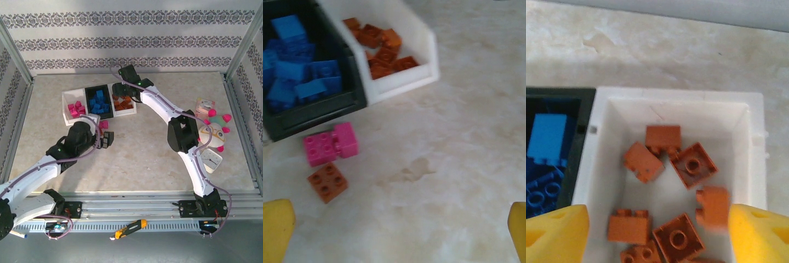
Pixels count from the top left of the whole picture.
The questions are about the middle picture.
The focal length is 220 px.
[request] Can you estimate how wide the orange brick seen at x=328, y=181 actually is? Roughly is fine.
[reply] roughly 3cm
